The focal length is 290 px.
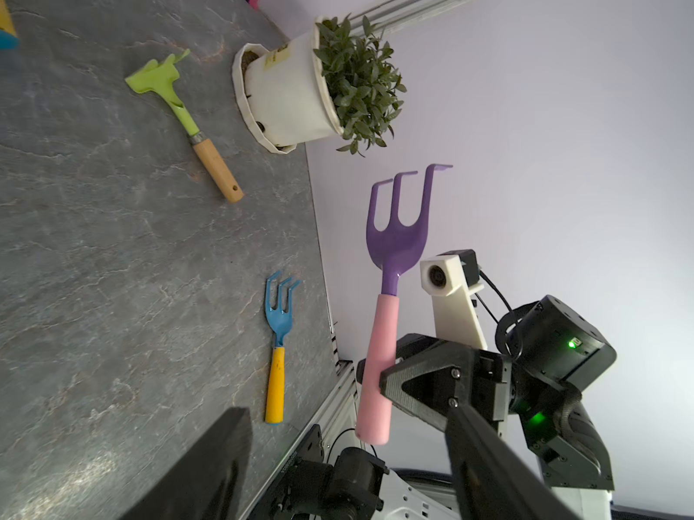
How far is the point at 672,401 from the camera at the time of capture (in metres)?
0.549

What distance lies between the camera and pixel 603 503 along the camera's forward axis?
26.1cm

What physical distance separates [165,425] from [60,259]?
0.571ft

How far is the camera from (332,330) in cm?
71.1

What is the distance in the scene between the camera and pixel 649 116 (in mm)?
505

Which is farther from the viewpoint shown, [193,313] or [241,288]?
[241,288]

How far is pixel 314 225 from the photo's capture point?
64.1 cm

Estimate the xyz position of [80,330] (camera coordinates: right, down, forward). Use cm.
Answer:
(-21.7, 5.4, 23.6)

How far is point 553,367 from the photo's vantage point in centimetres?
24.8

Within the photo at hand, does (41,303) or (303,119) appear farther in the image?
(303,119)

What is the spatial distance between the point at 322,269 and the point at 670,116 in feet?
2.196

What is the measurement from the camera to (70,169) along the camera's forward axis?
0.789 feet

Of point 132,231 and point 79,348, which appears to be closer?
point 79,348

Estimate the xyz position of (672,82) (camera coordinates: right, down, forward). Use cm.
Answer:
(54.4, -27.8, 49.0)

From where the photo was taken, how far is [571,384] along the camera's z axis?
257 millimetres

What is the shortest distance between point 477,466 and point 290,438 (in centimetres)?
48.9

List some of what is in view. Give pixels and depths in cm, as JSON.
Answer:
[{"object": "purple rake", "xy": [397, 234], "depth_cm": 21.7}]

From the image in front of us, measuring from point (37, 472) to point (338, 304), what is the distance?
549 millimetres
